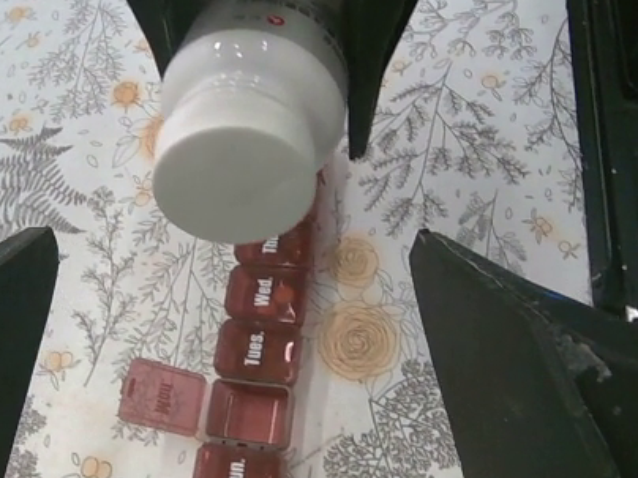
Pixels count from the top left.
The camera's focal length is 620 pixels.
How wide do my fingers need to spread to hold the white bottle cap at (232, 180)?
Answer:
About 0.037 meters across.
